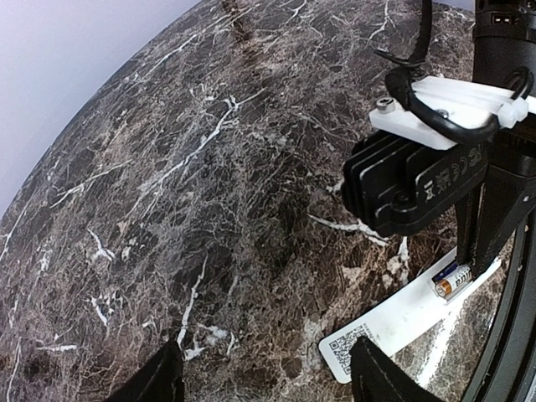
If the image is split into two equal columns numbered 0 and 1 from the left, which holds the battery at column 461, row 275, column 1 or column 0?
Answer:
Column 1.
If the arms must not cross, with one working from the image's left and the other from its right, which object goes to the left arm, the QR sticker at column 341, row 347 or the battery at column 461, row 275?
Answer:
The QR sticker.
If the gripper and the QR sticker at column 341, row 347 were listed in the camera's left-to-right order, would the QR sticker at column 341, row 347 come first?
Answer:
No.
